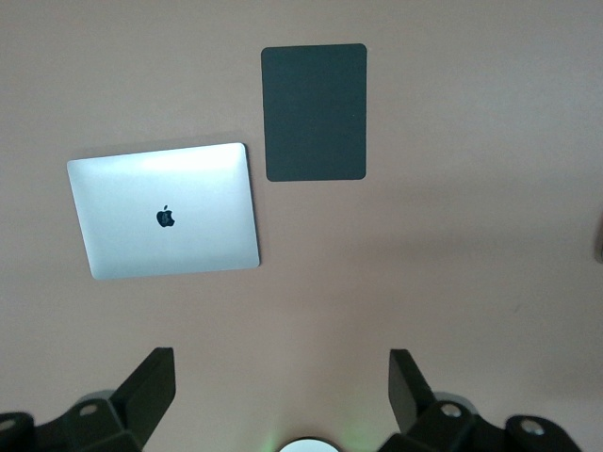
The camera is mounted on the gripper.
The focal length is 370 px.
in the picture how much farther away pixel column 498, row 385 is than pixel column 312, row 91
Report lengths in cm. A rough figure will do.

About 10 cm.

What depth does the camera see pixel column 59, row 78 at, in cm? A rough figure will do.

Depth: 59 cm.

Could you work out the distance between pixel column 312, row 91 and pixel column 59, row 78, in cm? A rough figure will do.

Somewhere around 41 cm.

